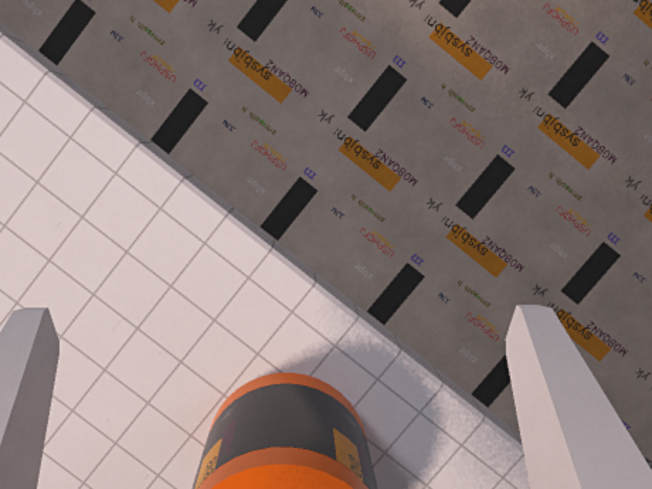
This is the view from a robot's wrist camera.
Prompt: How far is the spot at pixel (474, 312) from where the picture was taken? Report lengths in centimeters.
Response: Its depth is about 120.1cm.

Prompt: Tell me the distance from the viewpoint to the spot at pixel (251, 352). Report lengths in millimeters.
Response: 327mm from the camera.

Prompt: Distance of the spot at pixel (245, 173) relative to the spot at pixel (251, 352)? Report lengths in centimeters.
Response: approx 85.4cm

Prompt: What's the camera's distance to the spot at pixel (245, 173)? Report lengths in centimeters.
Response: Maybe 116.4cm.

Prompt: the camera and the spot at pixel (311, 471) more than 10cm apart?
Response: yes

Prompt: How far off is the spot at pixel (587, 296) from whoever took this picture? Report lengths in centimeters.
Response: Roughly 120.4cm from the viewpoint.

